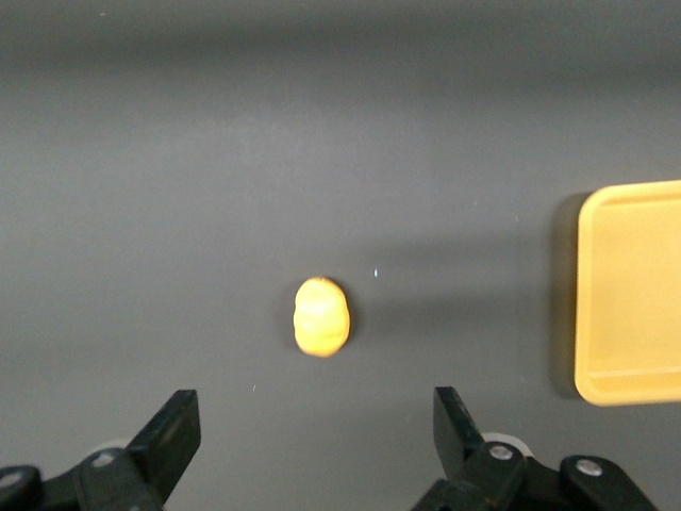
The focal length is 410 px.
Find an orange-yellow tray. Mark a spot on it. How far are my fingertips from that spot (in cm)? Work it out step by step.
Where the fingertips would meet: at (317, 416), depth ≈ 16.4 cm
Orange-yellow tray: at (628, 356), depth ≈ 50.4 cm
Ahead = object depth - fingertip depth = 50.4 - 16.4 = 34.0 cm
Right of the fingertips ≈ 36.1 cm
Down from the fingertips ≈ 5.6 cm
Straight-line distance = √(ahead² + right² + down²) = √(34.0² + 36.1² + 5.6²) = 49.9 cm
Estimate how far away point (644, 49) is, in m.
0.445
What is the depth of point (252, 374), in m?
0.525
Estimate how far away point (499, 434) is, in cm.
52.6
